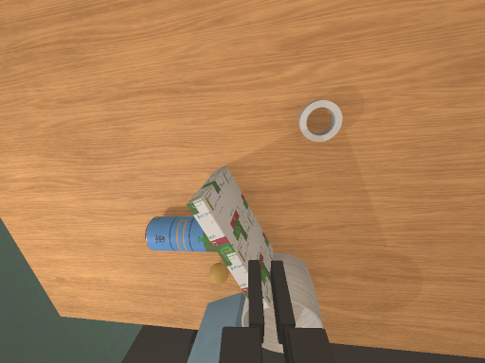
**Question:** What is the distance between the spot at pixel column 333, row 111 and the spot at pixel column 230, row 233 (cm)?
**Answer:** 18.1

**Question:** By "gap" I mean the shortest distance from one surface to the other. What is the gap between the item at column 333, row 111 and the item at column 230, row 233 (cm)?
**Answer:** 11.2

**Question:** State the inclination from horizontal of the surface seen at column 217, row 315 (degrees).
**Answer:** 90

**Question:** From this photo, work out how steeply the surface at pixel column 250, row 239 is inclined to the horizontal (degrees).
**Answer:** 90

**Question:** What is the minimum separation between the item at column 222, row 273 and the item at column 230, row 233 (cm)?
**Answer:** 6.6

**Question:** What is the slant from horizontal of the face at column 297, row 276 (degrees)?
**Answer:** 85

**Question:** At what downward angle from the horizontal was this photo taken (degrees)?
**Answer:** 66

